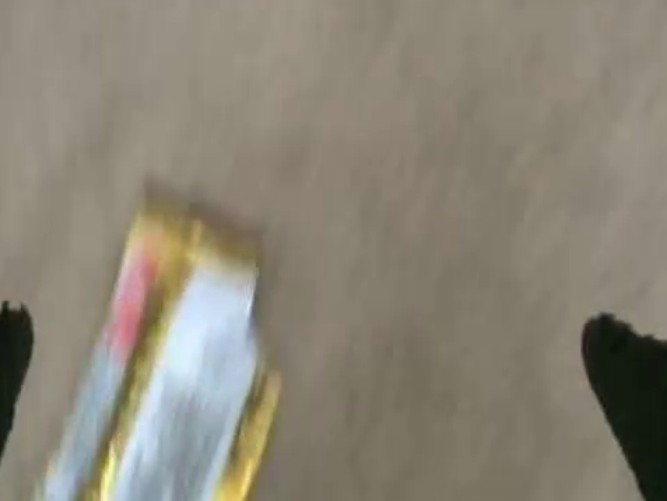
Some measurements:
**Question:** the depth at pixel (105, 6) (centimeters)?
**Answer:** approximately 29.8 cm

**Question:** Which is farther away in this picture, pixel (600, 52) or pixel (9, 266)?
**Answer:** pixel (600, 52)

**Question:** Where along the depth axis is pixel (455, 95), counting from the camera (centimeters)?
**Answer:** approximately 30.5 cm

**Question:** Pixel (126, 307) is less than 58 cm from camera, true? (Y/N)
**Answer:** Y

**Question:** Find the real distance, not the image one, between pixel (404, 154) and pixel (9, 266). (in centimeters)
**Answer:** approximately 16.7 cm

**Question:** I want to know how far pixel (255, 121) is from the camera. (in centimeters)
**Answer:** approximately 29.1 cm

**Question:** In the actual world, pixel (255, 121) is how far from pixel (126, 307) (centimeters)?
**Answer:** approximately 8.1 cm

**Question:** How far off is pixel (600, 52) from pixel (455, 95) (centimeters)?
**Answer:** approximately 6.7 cm

